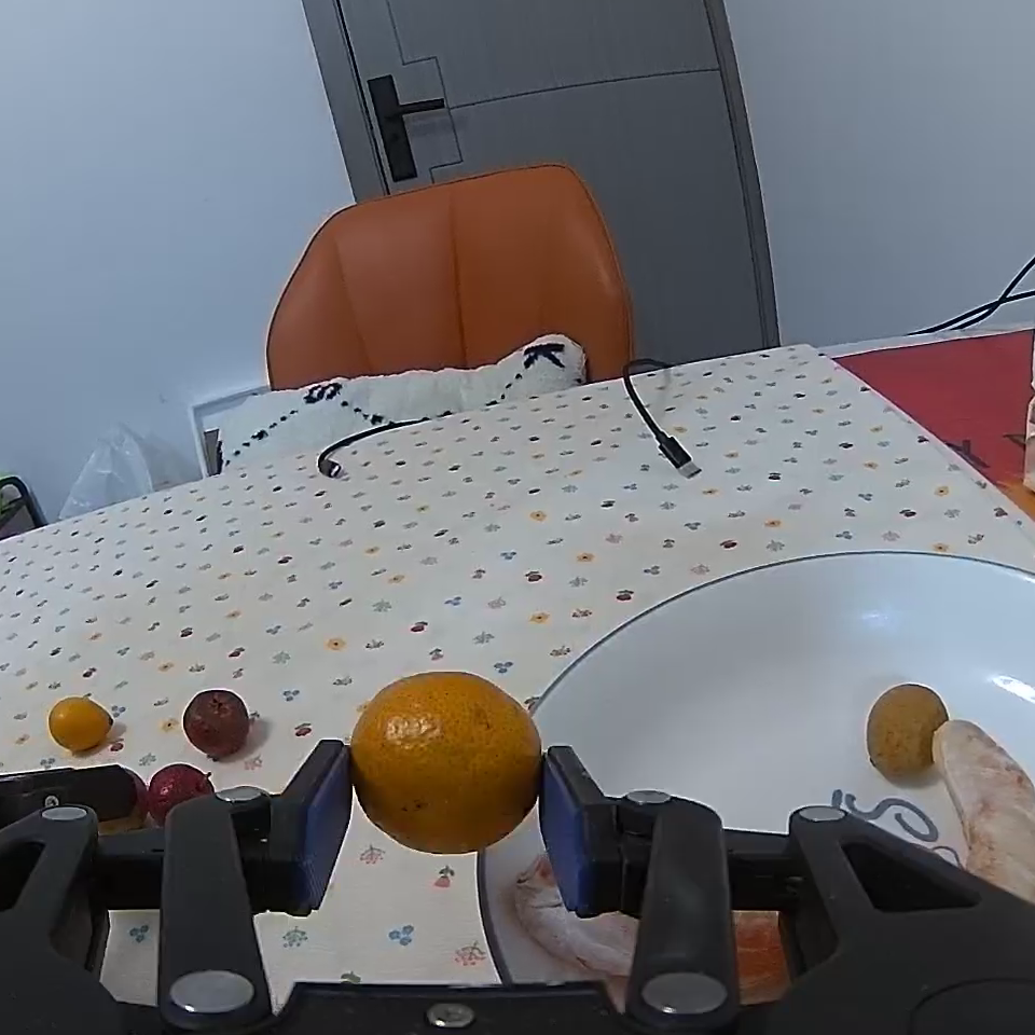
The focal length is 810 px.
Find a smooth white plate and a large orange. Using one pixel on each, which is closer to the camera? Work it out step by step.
Smooth white plate: pixel (735, 695), depth ≈ 23.8 cm
Large orange: pixel (441, 749), depth ≈ 12.1 cm
Compare the depths: 12.1 < 23.8
Closer to the camera: large orange
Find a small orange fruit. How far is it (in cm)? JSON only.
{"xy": [77, 720], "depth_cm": 31.2}
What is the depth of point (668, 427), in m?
0.47
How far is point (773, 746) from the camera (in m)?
0.23
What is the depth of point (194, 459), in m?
1.80
